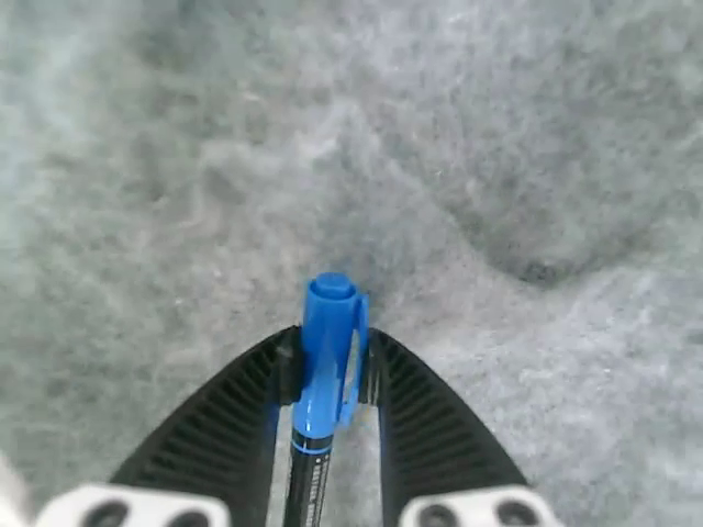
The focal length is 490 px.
**What's the depth of the spot at pixel 112,143 in this frame? Answer in cm. Roughly is fine.**
From where the picture was taken, the spot at pixel 112,143 is about 12 cm away.

**Depth ordering question: the spot at pixel 437,291 in front of the spot at pixel 508,31 relative to the camera? (Y/N)**
N

**Please tell me the depth of the spot at pixel 376,237 as seen from the camera. Answer in cm. Roughly is fine.**
The spot at pixel 376,237 sits 13 cm from the camera.

**How far is the spot at pixel 402,311 from where the picture was taken? Answer in cm. Roughly is fine.**
Judging by eye, the spot at pixel 402,311 is 14 cm from the camera.

**Nearer to camera: the spot at pixel 87,381, or the spot at pixel 260,180?**
Of the spot at pixel 87,381 and the spot at pixel 260,180, the shallower in depth is the spot at pixel 260,180.

**Estimate the true distance between the spot at pixel 402,311 and the spot at pixel 437,291. Answer in cm. Roughly is fine.**
The distance of the spot at pixel 402,311 from the spot at pixel 437,291 is about 1 cm.

